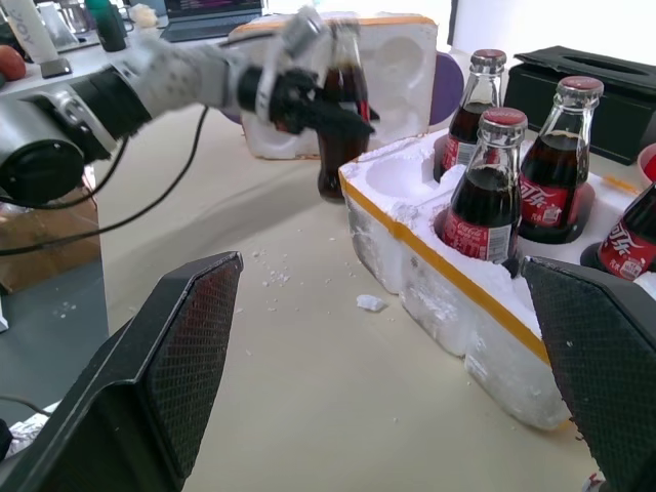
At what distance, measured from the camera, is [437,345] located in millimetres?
334

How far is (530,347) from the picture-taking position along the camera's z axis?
0.227 metres

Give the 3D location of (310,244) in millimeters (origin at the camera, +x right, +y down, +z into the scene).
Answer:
(-15, 0, 449)

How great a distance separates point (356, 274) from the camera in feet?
1.335

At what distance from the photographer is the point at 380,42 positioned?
0.480 meters

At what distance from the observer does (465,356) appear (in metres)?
0.295

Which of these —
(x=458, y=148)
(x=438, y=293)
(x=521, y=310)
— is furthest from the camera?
(x=458, y=148)

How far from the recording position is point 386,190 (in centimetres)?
36.7

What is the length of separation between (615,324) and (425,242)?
0.215m

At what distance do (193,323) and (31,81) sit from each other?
49.64 inches

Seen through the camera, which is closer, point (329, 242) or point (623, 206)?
point (623, 206)

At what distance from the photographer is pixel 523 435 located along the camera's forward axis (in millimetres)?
274

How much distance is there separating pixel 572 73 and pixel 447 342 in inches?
18.23

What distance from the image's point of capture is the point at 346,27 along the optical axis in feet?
1.267

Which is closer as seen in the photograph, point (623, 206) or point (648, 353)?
point (648, 353)

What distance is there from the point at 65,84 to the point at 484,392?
1.349 ft

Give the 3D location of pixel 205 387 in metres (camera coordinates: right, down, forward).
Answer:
(-0.023, 0.027, 0.077)

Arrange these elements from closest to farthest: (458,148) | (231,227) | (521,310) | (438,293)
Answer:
(521,310) → (438,293) → (458,148) → (231,227)

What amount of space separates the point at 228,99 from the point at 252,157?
0.708 feet

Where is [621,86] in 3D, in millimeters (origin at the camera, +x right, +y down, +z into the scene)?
(378, -201, 506)

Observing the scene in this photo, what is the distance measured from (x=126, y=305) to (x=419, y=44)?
446mm

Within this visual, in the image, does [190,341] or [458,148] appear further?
[458,148]

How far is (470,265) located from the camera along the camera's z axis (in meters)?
0.264
